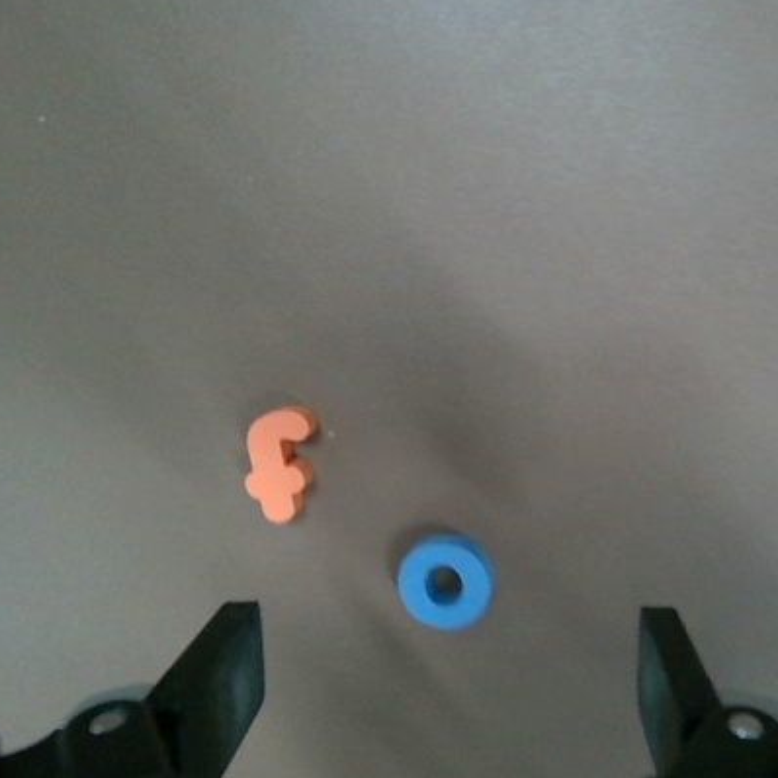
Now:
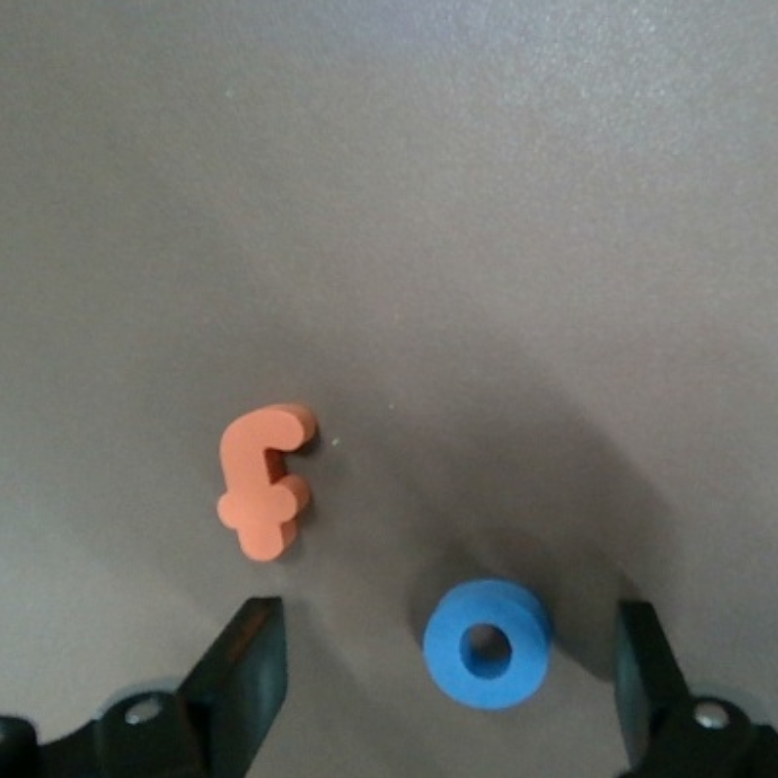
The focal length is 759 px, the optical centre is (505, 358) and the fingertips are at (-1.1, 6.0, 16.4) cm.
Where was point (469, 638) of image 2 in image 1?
[432, 576]
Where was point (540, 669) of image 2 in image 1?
[485, 599]
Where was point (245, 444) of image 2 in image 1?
[265, 436]
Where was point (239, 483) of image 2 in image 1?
[261, 465]
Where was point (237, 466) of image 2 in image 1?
[260, 452]
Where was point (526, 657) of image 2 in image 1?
[475, 590]
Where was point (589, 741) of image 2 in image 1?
[524, 656]
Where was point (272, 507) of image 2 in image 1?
[286, 482]
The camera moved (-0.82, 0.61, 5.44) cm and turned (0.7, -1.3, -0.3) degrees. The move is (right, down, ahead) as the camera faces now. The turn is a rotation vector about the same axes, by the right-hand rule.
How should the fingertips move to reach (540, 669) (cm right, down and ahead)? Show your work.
Match in image 1: (485, 599)
Lens distortion: small
Without the rotation = (485, 599) rotated by (-0.7, 1.3, 0.3) degrees = (501, 609)
Shift in y = 609 - 669 = -60 px
Pixels from centre = 609 - 358 = 251 px
Depth = (focal length * move down - pixels from centre * move ahead) / shift = (759 * 0.61 - 251 * 5.44) / (-60) = (462.99 - 1365.44) / (-60) = -902.45 / (-60) = 15.0 cm
Right of the camera = (x - centre x) * depth / focal length = (540 - 505) * 15.0 / 759 = 0.7 cm
Down from the camera = (y - centre y) * depth / focal length = (669 - 358) * 15.0 / 759 = 6.1 cm
From the fingertips = (right, down, depth) - fingertips = (0.7, 6.1, 15.0) - (-1.1, 6.0, 16.4) = (1.8, 0.1, -1.4) cm
Between the fingers? yes
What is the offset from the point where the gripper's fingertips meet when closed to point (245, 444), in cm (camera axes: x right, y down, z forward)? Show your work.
Match in image 1: (265, 436)
Lens distortion: small
Without the rotation = (265, 436) rotated by (-0.7, 1.3, 0.3) degrees = (283, 444)
Shift in x = 283 - 245 = 38 px
Pixels from centre = 283 - 505 = -222 px
Depth = (focal length * move right - pixels from centre * move ahead) / shift = (759 * (-0.82) - (-222) * 5.44) / 38 = (-622.38 - (-1207.68)) / 38 = 585.3 / 38 = 15.4 cm
Right of the camera = (x - centre x) * depth / focal length = (245 - 505) * 15.4 / 759 = -5.3 cm
Down from the camera = (y - centre y) * depth / focal length = (444 - 358) * 15.4 / 759 = 1.7 cm
From the fingertips = (right, down, depth) - fingertips = (-5.3, 1.7, 15.4) - (-1.1, 6.0, 16.4) = (-4.2, -4.3, -1.0) cm
Between the fingers? no
